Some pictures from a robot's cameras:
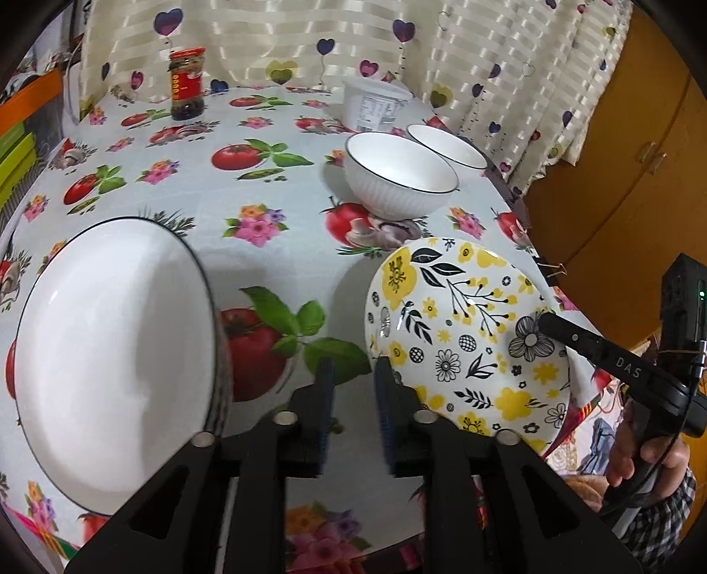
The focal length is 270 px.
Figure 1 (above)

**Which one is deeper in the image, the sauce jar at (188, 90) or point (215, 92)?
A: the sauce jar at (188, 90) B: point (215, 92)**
B

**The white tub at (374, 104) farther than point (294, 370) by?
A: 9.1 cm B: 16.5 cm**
B

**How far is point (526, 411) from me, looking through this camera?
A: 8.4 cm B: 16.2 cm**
B

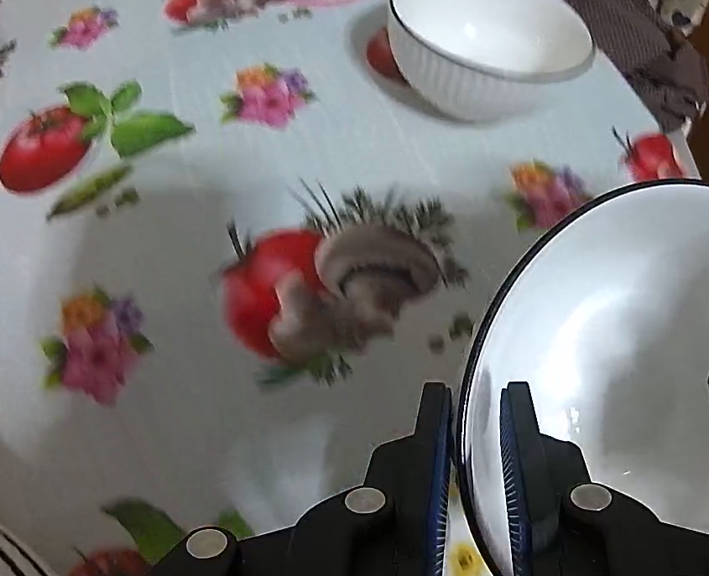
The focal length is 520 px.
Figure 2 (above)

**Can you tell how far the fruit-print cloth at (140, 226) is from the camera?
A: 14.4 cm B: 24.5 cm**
B

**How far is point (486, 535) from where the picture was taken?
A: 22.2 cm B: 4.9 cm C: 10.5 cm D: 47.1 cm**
C

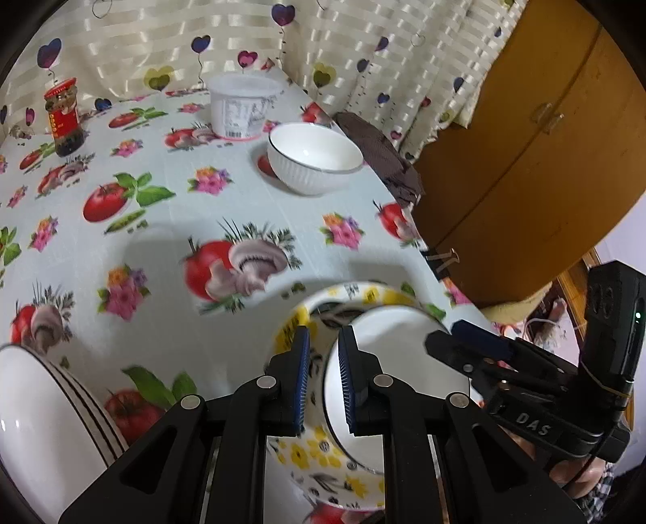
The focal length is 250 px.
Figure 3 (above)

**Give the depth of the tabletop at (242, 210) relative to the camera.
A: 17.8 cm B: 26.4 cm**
B

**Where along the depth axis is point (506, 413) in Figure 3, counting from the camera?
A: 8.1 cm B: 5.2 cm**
A

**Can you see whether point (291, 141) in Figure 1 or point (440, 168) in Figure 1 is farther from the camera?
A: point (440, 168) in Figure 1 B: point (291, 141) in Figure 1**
B

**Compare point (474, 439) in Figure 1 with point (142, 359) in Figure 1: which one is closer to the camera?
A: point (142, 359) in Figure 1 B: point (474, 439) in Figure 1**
B

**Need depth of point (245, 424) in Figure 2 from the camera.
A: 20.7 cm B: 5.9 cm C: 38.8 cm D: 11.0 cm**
A

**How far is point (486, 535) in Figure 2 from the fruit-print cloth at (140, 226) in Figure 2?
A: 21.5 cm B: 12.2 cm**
A

